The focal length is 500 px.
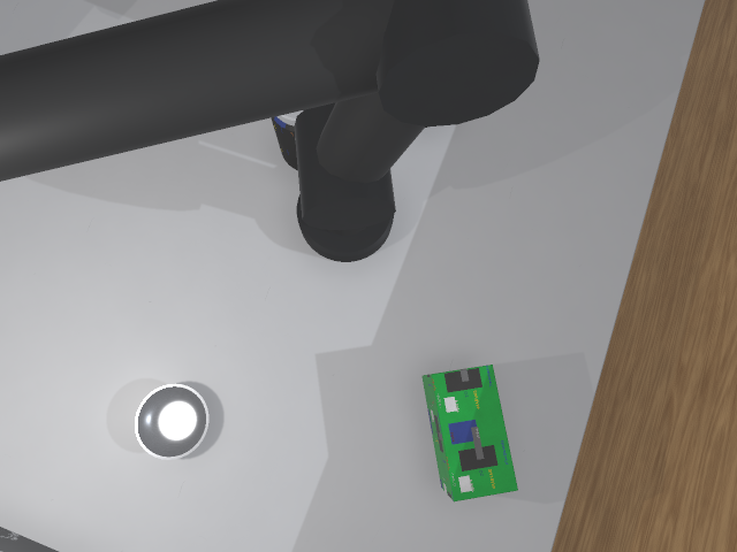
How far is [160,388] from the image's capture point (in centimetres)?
56.5

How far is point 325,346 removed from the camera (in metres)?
0.601

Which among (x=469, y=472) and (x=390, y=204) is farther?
(x=469, y=472)

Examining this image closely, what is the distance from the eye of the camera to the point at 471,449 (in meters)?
0.512

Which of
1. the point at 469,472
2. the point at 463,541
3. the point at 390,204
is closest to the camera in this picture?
the point at 390,204

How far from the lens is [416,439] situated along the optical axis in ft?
1.910

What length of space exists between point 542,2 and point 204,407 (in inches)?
27.86

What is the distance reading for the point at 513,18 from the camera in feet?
0.825

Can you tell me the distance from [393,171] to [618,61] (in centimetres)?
36.0

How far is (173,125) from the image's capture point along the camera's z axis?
0.970 ft

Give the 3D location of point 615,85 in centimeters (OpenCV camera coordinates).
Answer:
(34.0, -26.3, 69.1)

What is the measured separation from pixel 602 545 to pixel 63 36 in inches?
40.08

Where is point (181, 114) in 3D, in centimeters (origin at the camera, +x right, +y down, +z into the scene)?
(-10.8, -9.3, 28.9)

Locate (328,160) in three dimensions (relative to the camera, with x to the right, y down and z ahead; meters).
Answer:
(-0.034, -0.100, 0.434)

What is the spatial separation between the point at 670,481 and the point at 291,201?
0.582m

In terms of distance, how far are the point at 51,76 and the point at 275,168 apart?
377mm

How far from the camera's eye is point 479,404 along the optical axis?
52.2cm

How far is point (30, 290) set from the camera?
604 mm

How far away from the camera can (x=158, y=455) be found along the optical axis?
1.804 feet

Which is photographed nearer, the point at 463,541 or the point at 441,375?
the point at 441,375

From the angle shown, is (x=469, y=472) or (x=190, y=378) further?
(x=190, y=378)

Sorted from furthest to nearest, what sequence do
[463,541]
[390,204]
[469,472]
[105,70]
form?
[463,541], [469,472], [390,204], [105,70]

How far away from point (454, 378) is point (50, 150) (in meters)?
0.405
